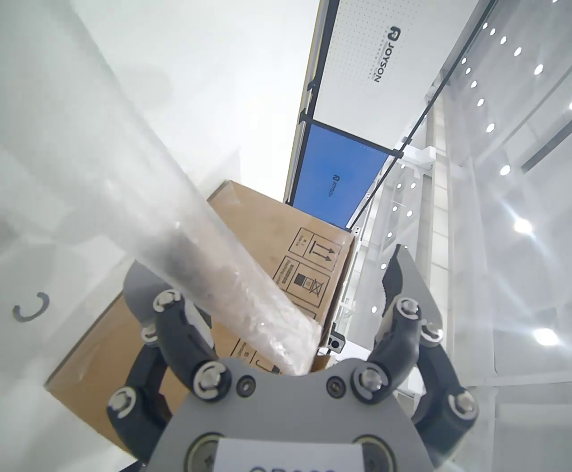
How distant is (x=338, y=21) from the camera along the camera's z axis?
1.648 m

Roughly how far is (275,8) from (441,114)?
858.9cm

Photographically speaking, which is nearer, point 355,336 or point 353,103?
point 353,103

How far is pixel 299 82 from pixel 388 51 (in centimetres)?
199.8

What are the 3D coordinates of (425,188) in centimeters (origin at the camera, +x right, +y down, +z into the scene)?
(386.6, -137.6, 609.0)

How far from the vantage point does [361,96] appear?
198.7cm

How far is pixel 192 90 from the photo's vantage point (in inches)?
5.96

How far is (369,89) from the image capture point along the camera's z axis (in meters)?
1.920

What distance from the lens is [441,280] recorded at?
4799 millimetres

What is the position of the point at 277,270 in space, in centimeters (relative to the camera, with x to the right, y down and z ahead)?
(-1.3, 3.0, 19.0)

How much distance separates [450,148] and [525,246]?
367.7 cm

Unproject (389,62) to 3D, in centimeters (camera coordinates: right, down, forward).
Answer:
(81.6, -145.6, 171.2)

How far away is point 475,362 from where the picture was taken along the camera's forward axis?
11.994 feet

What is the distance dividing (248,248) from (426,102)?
2.537 meters

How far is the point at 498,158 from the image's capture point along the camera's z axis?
4.473 metres

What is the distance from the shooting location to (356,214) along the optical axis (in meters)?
3.128

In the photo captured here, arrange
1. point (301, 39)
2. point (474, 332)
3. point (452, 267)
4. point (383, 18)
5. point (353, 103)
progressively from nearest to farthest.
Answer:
point (301, 39) < point (383, 18) < point (353, 103) < point (474, 332) < point (452, 267)

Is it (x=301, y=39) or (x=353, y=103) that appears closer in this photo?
(x=301, y=39)

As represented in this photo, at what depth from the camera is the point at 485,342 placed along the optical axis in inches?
142.68

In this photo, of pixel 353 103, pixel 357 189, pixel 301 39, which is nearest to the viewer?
pixel 301 39

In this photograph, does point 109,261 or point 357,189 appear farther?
point 357,189

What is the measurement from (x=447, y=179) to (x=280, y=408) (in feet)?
23.609

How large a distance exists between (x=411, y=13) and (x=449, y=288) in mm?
5138
